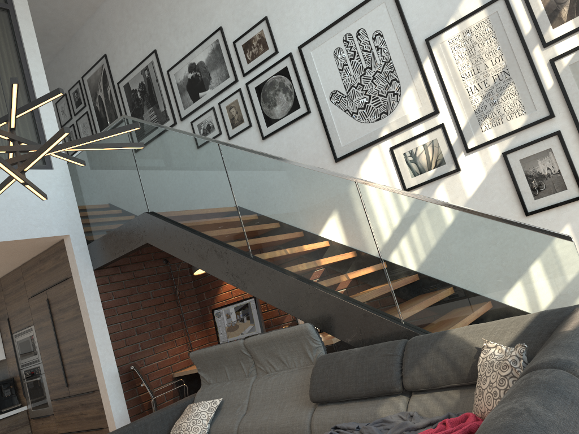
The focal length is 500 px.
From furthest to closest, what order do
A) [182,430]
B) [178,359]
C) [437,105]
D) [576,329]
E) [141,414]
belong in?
[178,359], [141,414], [437,105], [182,430], [576,329]

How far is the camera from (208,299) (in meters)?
5.85

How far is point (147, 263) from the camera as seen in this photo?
561 cm

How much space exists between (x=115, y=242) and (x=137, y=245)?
348mm

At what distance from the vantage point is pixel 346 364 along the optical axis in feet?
9.73

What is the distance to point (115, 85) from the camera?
21.9ft

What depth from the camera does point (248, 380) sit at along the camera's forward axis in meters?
3.65

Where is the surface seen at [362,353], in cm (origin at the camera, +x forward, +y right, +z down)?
(295, 43, 80)

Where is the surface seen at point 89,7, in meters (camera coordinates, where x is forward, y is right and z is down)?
(6.71, -2.68, -2.80)

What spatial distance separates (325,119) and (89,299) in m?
2.90

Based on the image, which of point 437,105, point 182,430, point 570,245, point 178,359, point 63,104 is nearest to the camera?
point 570,245

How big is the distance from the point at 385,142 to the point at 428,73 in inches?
25.9

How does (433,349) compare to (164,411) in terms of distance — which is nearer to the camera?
(433,349)

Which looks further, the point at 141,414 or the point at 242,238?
the point at 141,414

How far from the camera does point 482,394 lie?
2189 millimetres

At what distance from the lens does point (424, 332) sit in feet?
9.83

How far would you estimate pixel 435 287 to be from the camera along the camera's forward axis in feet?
9.64

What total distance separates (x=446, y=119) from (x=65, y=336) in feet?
14.1

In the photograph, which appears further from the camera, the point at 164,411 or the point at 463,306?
the point at 164,411

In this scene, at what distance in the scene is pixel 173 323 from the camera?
560cm

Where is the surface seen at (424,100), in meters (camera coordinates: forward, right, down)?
(4.08, 1.10, -0.95)

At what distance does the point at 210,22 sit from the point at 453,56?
2817mm

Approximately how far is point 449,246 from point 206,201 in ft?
6.60
